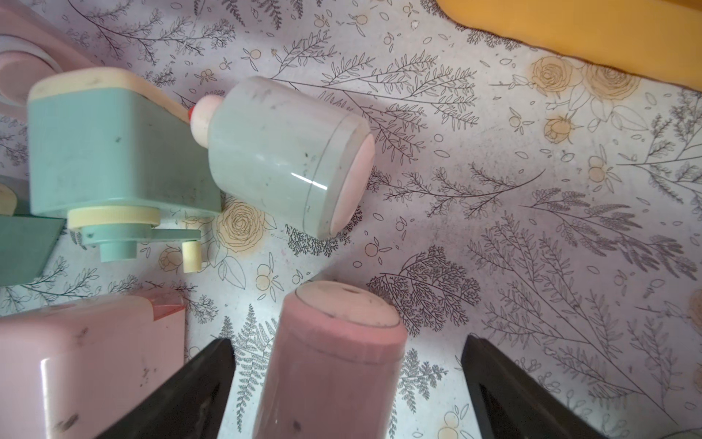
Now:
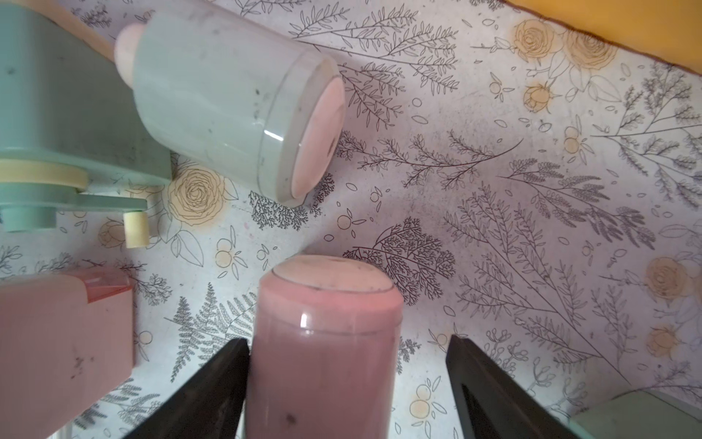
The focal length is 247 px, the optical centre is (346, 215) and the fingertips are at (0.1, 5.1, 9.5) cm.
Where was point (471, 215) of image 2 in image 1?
[495, 243]
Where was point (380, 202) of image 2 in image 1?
[405, 231]
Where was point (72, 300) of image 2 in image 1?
[142, 319]
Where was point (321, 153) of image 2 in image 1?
[355, 197]
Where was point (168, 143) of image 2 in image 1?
[230, 191]
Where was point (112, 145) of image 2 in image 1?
[180, 188]
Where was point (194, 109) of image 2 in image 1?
[255, 168]
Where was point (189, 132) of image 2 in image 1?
[250, 185]
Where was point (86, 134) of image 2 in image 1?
[164, 182]
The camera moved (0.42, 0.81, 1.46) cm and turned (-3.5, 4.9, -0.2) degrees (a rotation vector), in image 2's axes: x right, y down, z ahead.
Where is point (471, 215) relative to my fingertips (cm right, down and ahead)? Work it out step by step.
Match in image 1: (495, 243)
Lens distortion: small, but non-square pixels can throw off triangulation
Depth by eye ≈ 16.6 cm
Right of the camera = (x − centre x) × depth / focal length = (471 − 346) × 16.6 / 247 = 8.4 cm
Down from the camera = (y − centre y) × depth / focal length = (215 − 215) × 16.6 / 247 = 0.0 cm
Offset = (right, down, depth) − fingertips = (8.4, 0.0, 16.6) − (0.1, 5.1, 9.5) = (8.3, -5.1, 7.1) cm
Would closing now pinch that exact spot? no
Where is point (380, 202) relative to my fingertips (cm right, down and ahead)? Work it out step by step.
Match in image 1: (405, 231)
Lens distortion: small, but non-square pixels can throw off triangulation
Depth by eye ≈ 16.5 cm
Right of the camera = (x − centre x) × depth / focal length = (380 − 346) × 16.5 / 247 = 2.3 cm
Down from the camera = (y − centre y) × depth / focal length = (202 − 215) × 16.5 / 247 = -0.9 cm
Offset = (right, down, depth) − fingertips = (2.3, -0.9, 16.5) − (0.1, 5.1, 9.5) = (2.2, -6.0, 7.0) cm
Would closing now pinch that exact spot? no
